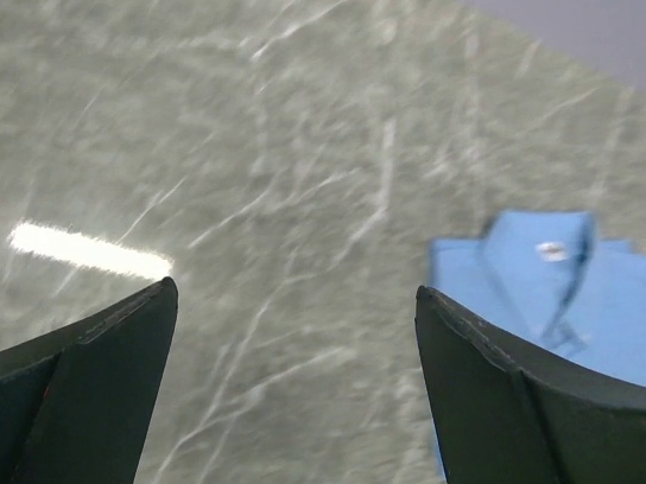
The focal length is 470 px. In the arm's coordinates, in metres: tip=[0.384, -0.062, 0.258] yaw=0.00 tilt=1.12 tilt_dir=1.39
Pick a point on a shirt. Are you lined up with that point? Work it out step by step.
Shirt: at (564, 307)
Going straight down, the gripper lands at: (199, 317)
Offset right in the picture ≈ 0.341 m
Offset up in the picture ≈ 0.017 m
Picture right, in the arm's axes = (cos(yaw), sin(yaw)) = (cos(0.00), sin(0.00)) = (1.000, 0.000)
Picture up, in the arm's axes = (-sin(yaw), cos(yaw)) = (0.000, 1.000)
Move = offset right · picture right + offset up · picture up = 0.341 · (1.000, 0.000) + 0.017 · (0.000, 1.000) = (0.341, 0.017) m
New position = tip + move = (0.384, -0.062) + (0.341, 0.017) = (0.725, -0.045) m
Length of the move = √(0.341² + 0.017²) = 0.341 m
Lined up (within 0.02 m)? 0.341 ≥ 0.02, so no
